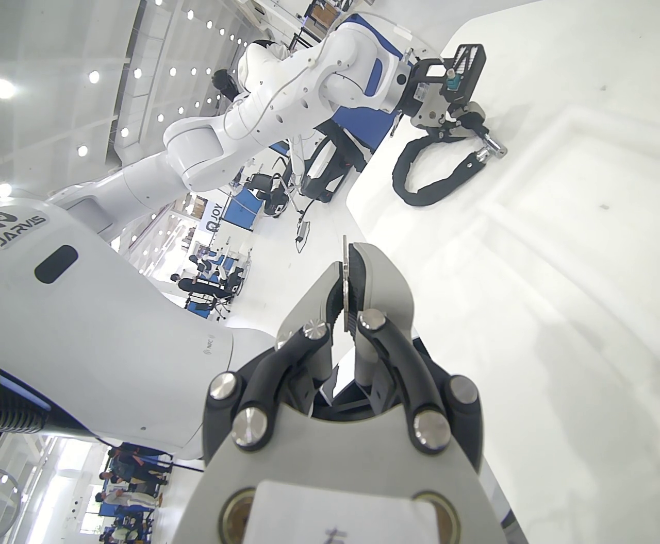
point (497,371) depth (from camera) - 28 centimeters.
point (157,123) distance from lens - 470 centimeters.
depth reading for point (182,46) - 430 centimeters.
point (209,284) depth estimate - 396 centimeters.
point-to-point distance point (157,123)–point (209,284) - 357 centimeters.
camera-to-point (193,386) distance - 35 centimeters.
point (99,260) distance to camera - 34 centimeters.
